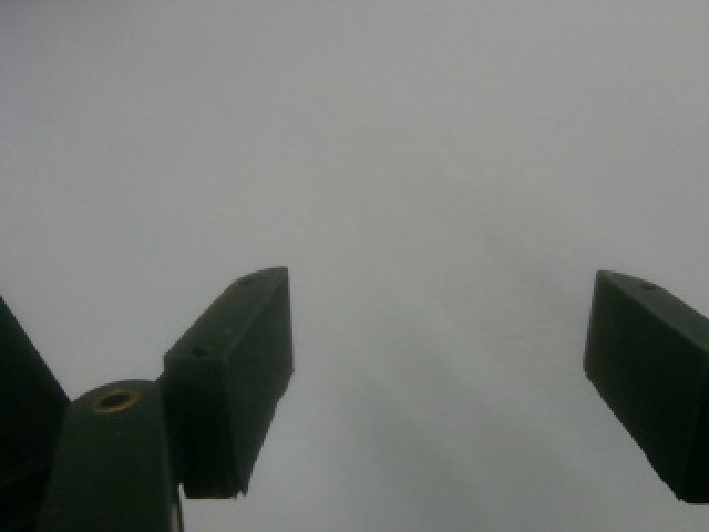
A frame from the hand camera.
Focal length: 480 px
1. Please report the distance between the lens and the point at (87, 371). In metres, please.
About 0.185 m.
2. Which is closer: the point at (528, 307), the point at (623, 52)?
I'd say the point at (528, 307).
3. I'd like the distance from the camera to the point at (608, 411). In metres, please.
Approximately 0.165 m.
